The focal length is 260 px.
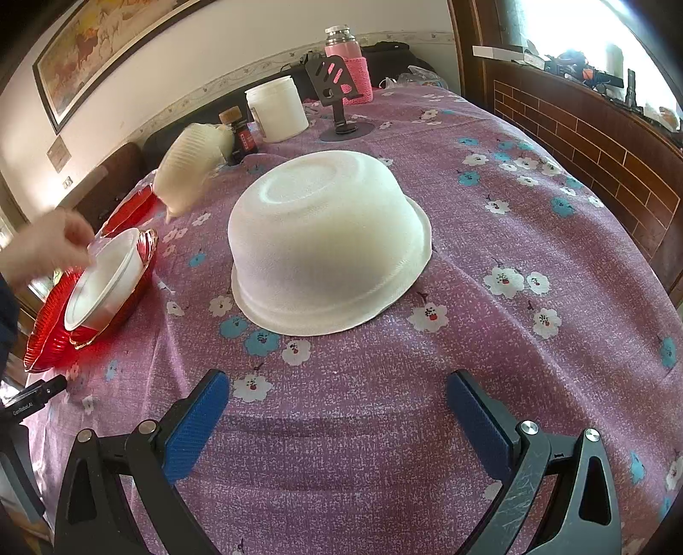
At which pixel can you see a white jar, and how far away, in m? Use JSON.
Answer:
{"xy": [276, 109], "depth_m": 0.334}

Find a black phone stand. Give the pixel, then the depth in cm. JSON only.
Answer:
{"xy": [338, 99], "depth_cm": 29.2}

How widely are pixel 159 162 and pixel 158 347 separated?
5.748ft

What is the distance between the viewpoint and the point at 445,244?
165mm

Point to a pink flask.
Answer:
[351, 62]

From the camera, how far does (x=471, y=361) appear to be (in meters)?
0.114

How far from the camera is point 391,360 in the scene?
4.96 inches

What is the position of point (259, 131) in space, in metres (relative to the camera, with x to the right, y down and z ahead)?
(-0.136, -0.284, 0.377)

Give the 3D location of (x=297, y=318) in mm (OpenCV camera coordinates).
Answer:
(-22, 13, 146)

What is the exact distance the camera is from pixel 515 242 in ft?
0.495

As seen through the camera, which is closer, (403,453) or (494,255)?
(403,453)

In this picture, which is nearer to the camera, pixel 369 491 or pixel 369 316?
pixel 369 491

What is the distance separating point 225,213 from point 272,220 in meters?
0.177

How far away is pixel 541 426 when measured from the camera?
81 millimetres

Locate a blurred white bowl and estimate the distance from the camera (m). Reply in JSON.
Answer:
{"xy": [188, 167], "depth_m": 0.262}

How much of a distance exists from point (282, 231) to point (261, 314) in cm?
5.9

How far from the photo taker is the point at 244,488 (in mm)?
99

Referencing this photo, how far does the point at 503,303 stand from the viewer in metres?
0.129

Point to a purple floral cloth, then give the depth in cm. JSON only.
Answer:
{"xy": [490, 239], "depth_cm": 15.8}

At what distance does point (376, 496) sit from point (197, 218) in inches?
12.66

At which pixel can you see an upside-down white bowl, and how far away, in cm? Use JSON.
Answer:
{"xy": [328, 243], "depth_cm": 12.2}

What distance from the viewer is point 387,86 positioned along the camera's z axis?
91.3 cm
